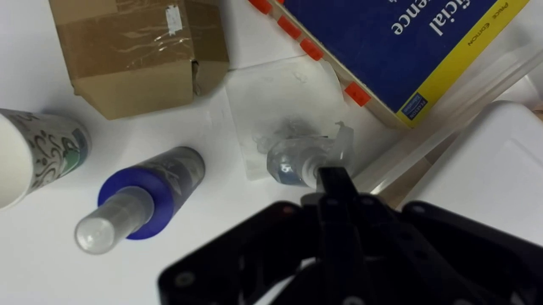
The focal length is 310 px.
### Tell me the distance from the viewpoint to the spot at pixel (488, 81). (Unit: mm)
363 millimetres.

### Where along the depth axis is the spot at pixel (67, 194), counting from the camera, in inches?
13.6 inches.

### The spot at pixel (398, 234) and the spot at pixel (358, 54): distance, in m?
0.250 metres.

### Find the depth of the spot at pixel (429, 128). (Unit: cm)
35.7 centimetres.

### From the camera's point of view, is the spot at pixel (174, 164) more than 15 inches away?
No.

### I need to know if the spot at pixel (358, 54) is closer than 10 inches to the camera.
No.

